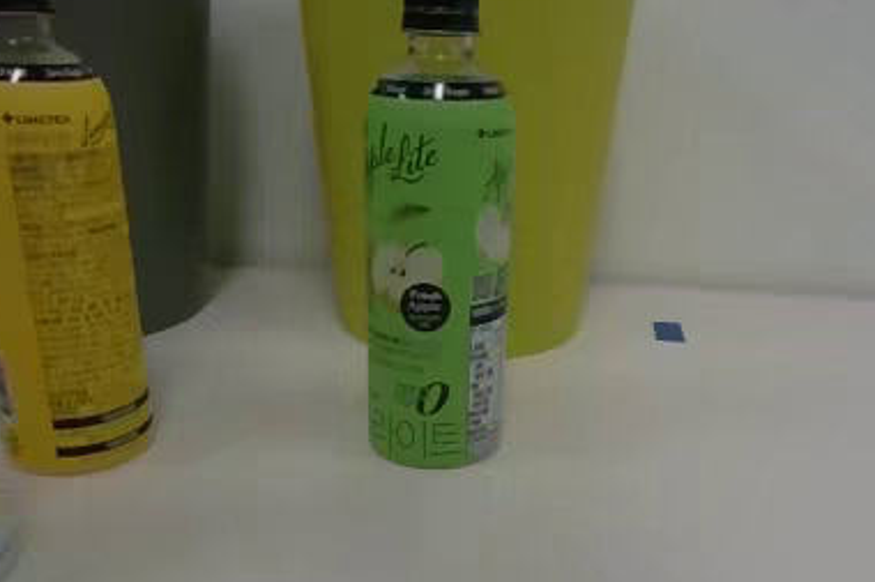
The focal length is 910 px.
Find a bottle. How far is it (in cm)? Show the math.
Position in the image: (440, 152)
Opposite edges: (369, 219), (510, 219)
Size in the image = 510 - 369 = 141 px
Actual size ≈ 5.8 cm
Distance = focal length × actual size / size in the image = 910 × 5.8 / 141 = 37.4 cm
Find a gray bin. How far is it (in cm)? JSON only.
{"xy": [141, 14], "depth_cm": 47.9}
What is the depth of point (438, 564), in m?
0.349
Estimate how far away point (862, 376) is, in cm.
55.1
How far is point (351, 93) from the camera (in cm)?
48.4
